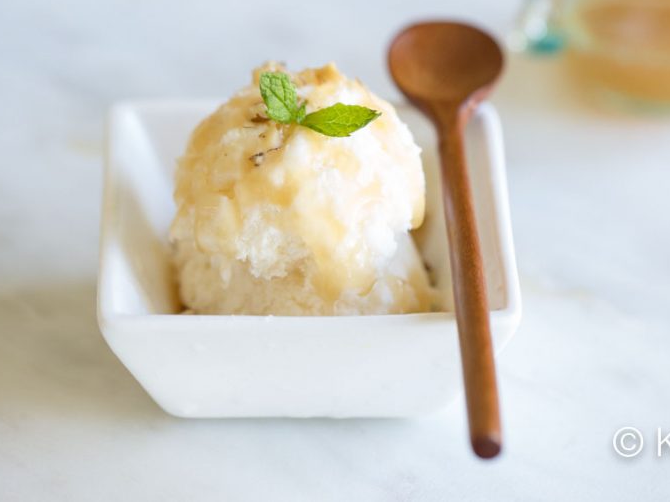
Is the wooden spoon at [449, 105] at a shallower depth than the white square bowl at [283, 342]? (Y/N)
N
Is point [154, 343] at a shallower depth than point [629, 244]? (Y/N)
Y
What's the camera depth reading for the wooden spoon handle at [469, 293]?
Somewhere near 37.4 centimeters.
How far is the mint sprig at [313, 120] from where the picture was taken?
Depth: 38.5 centimeters.
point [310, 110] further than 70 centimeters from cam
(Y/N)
N
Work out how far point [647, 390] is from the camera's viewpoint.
42.9 centimeters.
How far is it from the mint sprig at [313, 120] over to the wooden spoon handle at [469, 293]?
Straight line: 5.5 centimeters.
